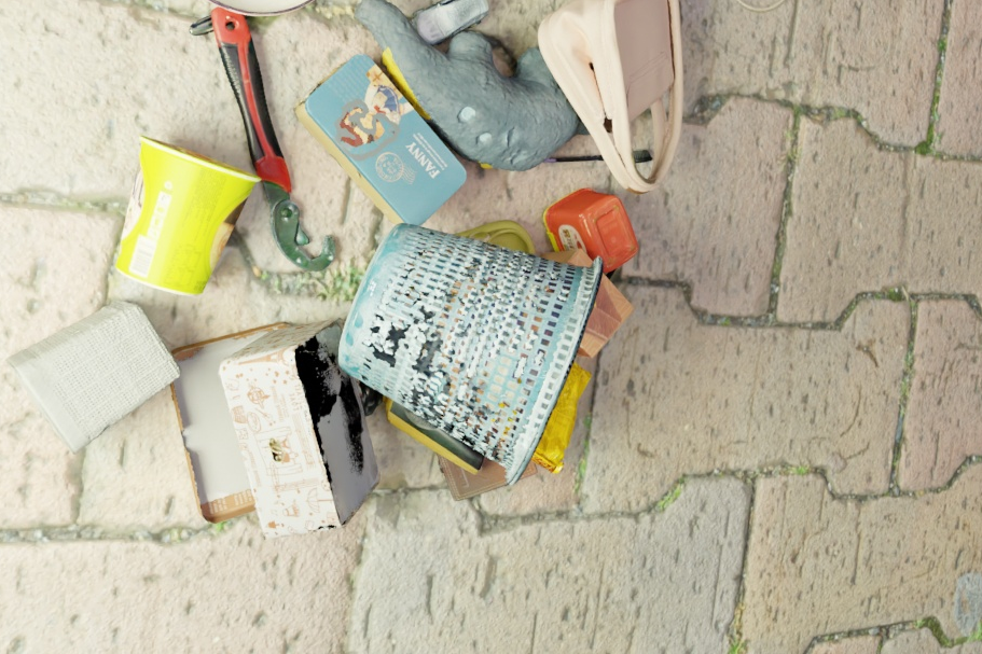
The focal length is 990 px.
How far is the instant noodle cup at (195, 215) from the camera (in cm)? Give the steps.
Edge pixels: (203, 156), (156, 288)
True size ~ 12.7 cm
Apparent size = sqrt((203 - 156)**2 + (288 - 156)**2) = 140 px
Depth = focal length * true size / apparent size = 990 * 12.7 / 140 = 89.8 cm
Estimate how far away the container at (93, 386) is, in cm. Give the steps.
Edge pixels: (38, 407), (154, 329)
True size ~ 12.4 cm
Apparent size = sqrt((154 - 38)**2 + (407 - 329)**2) = 140 px
Depth = focal length * true size / apparent size = 990 * 12.4 / 140 = 87.7 cm
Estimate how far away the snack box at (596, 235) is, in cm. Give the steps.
Edge pixels: (546, 230), (634, 231)
True size ~ 10.0 cm
Apparent size = sqrt((634 - 546)**2 + (231 - 230)**2) = 88 px
Depth = focal length * true size / apparent size = 990 * 10.0 / 88 = 112.5 cm
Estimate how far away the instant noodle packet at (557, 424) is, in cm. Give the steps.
Edge pixels: (580, 365), (543, 467)
True size ~ 11.7 cm
Apparent size = sqrt((580 - 543)**2 + (467 - 365)**2) = 109 px
Depth = focal length * true size / apparent size = 990 * 11.7 / 109 = 106.3 cm
